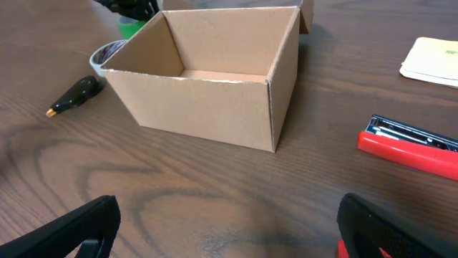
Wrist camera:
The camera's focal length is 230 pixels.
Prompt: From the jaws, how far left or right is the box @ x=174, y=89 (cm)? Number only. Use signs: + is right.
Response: -5.2

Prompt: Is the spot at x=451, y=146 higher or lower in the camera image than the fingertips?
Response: higher

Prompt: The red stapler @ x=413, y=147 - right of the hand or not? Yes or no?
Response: yes

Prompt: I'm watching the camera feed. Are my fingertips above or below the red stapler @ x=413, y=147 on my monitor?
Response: below

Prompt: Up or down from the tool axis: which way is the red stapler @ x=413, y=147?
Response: down

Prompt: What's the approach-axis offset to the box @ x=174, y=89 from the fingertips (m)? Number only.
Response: 0.148

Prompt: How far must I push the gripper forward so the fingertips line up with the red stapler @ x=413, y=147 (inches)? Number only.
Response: 4.4

